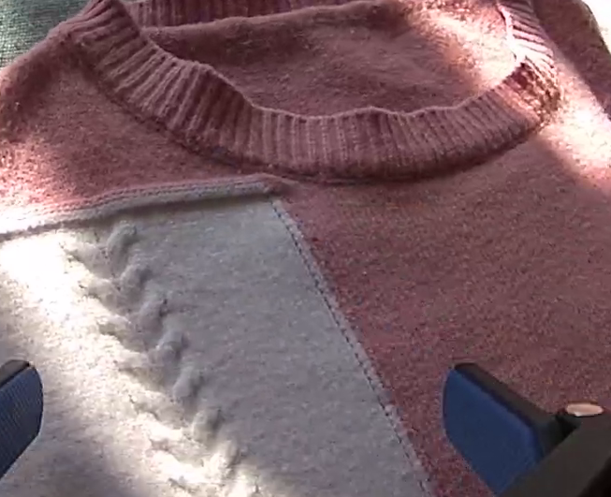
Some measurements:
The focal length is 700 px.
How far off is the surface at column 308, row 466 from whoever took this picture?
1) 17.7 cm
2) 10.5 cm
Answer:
1
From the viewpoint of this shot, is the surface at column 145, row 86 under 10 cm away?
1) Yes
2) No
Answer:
2
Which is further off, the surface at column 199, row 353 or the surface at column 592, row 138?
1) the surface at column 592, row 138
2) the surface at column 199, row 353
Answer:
1
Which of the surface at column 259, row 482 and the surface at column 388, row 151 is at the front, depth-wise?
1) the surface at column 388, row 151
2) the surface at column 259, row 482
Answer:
2
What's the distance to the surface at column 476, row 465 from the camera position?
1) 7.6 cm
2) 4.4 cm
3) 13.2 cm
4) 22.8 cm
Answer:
3
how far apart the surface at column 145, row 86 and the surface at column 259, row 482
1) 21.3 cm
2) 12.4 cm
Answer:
2
